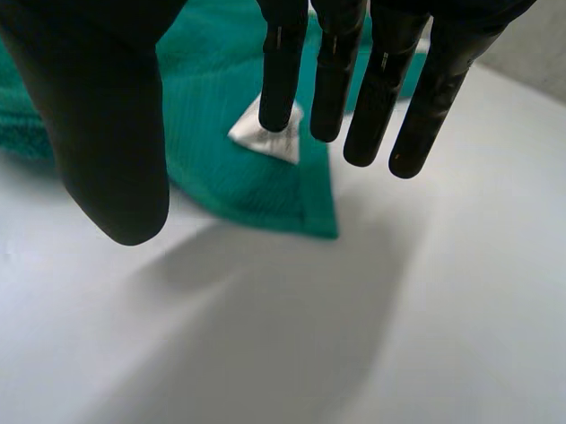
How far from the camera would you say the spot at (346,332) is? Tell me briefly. It's roughly 14.6 cm from the lens.
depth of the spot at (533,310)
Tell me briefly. Its depth is about 17.6 cm.
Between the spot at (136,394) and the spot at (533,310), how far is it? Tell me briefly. My estimate is 18.3 cm.
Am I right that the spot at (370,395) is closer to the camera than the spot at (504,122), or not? yep
